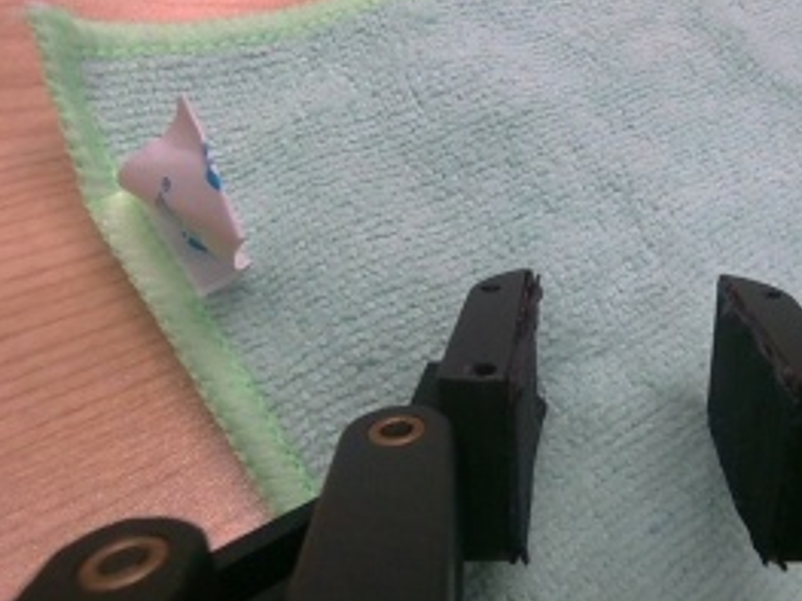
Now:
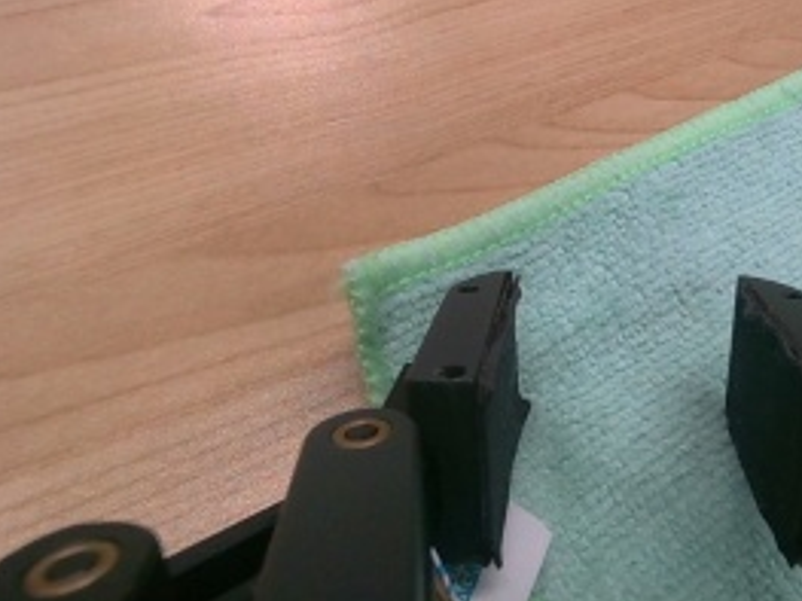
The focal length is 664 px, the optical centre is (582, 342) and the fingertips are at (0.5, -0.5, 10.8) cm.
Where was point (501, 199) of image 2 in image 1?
[235, 12]
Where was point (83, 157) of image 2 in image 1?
out of view
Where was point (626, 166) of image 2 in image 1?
out of view
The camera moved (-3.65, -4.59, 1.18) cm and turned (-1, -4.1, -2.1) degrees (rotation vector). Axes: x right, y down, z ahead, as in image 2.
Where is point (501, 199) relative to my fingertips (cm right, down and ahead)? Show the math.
In image 1: (235, 12)
Lens distortion: small
Corrected for the turn = (235, 12) rotated by (1, 4.1, 2.1) degrees = (303, -3)
Parallax in y = -3 − 199 = -202 px
Pixels from centre = -3 − 342 = -345 px
Depth = (focal length × move down − pixels from centre × move ahead) ÷ parallax = (664 × (-4.59) − (-345) × 1.18) ÷ (-202) = (-3047.76 − (-407.1)) ÷ (-202) = -2640.66 ÷ (-202) = 13.1 cm
Right of the camera = (x − centre x) × depth ÷ focal length = (501 − 582) × 13.1 ÷ 664 = -1.6 cm
Down from the camera = (y − centre y) × depth ÷ focal length = (199 − 342) × 13.1 ÷ 664 = -2.8 cm
Offset = (right, down, depth) − fingertips = (-1.6, -2.8, 13.1) − (0.5, -0.5, 10.8) = (-2.1, -2.3, 2.3) cm
Between the fingers? no
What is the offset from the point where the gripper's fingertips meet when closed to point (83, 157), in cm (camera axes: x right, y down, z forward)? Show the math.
In image 1: out of view, so can't triangulate
Depth ≈ 11.5 cm
Right of the camera = (x − centre x) × depth ÷ focal length = (83 − 582) × 11.5 ÷ 664 = -8.6 cm
Down from the camera = (y − centre y) × depth ÷ focal length = (157 − 342) × 11.5 ÷ 664 = -3.2 cm
Offset = (right, down, depth) − fingertips = (-8.6, -3.2, 11.5) − (0.5, -0.5, 10.8) = (-9.1, -2.7, 0.7) cm
Between the fingers? no
